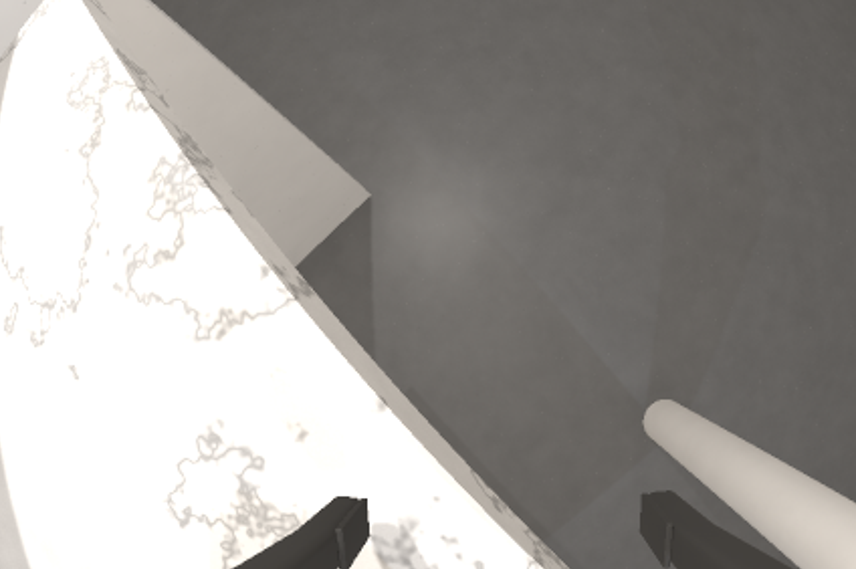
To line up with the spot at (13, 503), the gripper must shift left.
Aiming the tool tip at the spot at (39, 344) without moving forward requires 7.7 inches to the left and 1.9 inches up.
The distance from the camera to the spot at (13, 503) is 6.4 inches.
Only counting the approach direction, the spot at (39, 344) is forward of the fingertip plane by 0.4 inches.
